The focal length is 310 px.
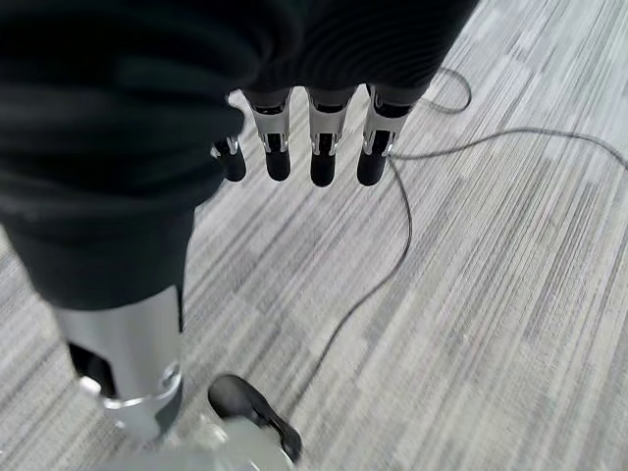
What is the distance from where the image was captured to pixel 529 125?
78.2 centimetres

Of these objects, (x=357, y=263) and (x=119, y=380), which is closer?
(x=119, y=380)

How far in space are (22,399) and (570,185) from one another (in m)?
1.247

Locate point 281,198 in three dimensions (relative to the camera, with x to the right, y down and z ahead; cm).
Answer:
(-4.3, -11.8, 70.0)

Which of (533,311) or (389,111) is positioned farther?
(533,311)

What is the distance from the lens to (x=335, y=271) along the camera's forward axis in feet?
2.164

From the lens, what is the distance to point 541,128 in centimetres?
78.1

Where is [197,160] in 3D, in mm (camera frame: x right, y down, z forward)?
(-19, -17, 57)

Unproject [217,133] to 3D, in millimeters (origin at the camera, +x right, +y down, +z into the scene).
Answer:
(-16, -22, 58)

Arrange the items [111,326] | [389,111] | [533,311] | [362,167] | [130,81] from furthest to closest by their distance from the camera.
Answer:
[533,311] → [362,167] → [389,111] → [111,326] → [130,81]

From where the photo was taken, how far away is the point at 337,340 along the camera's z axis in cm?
62.0

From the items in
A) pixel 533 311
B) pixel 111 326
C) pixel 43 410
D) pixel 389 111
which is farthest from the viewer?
pixel 533 311

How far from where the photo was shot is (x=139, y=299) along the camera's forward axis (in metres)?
0.063

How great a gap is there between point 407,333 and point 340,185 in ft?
1.154

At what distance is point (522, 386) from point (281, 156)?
703 millimetres

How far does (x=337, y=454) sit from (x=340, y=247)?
1.288ft

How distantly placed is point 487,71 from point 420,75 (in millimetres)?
961

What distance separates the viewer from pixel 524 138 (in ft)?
2.538

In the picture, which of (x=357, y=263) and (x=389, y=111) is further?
(x=357, y=263)

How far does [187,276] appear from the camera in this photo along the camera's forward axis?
641 mm

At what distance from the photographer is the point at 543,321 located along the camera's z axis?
65.5 cm

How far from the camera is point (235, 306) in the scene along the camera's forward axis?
63.0cm

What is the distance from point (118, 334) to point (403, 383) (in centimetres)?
63.6
